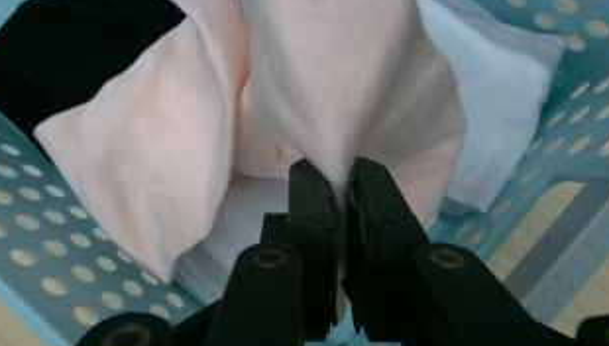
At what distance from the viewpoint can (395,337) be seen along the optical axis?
0.080 meters

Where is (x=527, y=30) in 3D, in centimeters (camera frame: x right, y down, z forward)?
(9.8, -6.3, 18.7)

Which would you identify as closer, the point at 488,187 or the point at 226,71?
the point at 226,71

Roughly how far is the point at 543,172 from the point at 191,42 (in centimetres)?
14.3

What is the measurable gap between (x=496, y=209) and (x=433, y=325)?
0.118 m

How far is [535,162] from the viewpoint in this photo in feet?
0.539

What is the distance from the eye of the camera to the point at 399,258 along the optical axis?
2.99 inches

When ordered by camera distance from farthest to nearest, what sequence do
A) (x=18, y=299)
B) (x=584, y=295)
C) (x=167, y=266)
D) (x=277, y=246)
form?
(x=584, y=295) → (x=167, y=266) → (x=18, y=299) → (x=277, y=246)

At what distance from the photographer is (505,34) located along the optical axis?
179 millimetres

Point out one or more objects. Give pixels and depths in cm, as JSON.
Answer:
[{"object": "white folded cloth", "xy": [501, 77], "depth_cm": 17.6}, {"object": "pink cloth", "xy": [325, 67], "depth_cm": 9.4}, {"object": "black cloth", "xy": [69, 38], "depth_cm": 20.2}]

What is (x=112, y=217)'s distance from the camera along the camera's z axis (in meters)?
0.168

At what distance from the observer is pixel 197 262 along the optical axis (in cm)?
19.7

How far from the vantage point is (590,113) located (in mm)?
154

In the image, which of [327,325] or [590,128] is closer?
[327,325]

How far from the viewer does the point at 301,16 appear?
0.310 feet

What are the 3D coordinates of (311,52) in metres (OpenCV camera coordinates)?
(0.002, -0.027, 0.094)

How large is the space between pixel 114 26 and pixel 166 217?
0.317 ft

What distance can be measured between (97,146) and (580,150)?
17.6 cm
